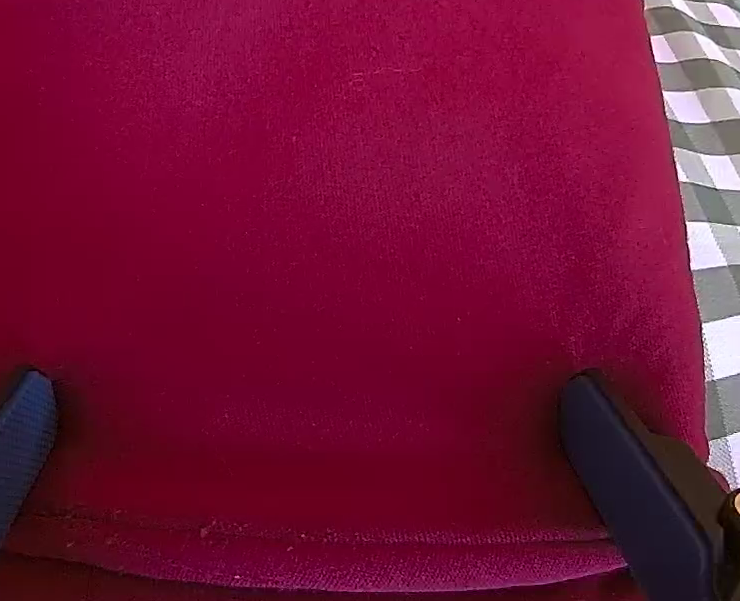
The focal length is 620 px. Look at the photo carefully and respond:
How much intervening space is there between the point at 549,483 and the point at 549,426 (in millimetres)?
11

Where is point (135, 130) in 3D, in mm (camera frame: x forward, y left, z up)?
(111, 46, 33)

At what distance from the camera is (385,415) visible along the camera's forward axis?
0.339 feet

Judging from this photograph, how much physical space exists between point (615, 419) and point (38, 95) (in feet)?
0.412

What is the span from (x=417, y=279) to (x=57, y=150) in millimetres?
75

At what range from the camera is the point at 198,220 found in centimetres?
10.8

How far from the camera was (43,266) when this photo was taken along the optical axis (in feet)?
0.341

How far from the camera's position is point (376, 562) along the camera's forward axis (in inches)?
3.55

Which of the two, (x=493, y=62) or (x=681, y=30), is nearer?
(x=493, y=62)

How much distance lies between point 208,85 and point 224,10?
0.020 metres

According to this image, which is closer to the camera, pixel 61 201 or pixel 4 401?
pixel 4 401

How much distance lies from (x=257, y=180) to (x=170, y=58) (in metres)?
0.034

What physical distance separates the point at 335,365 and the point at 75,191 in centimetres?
5.9

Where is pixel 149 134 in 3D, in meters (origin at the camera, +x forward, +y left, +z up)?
(0.111, 0.043, 0.032)

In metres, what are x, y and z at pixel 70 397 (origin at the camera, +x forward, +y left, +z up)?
(0.100, 0.053, -0.019)

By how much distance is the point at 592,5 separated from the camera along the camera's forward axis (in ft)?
0.440

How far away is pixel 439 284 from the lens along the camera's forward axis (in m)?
0.110

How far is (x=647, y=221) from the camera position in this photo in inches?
4.62

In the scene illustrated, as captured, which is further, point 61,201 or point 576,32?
point 576,32

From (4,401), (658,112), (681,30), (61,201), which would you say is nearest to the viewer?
(4,401)

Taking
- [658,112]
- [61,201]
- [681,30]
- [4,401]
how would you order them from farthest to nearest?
1. [681,30]
2. [658,112]
3. [61,201]
4. [4,401]

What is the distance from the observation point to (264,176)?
11.1 cm

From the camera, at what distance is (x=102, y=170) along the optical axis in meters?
0.109
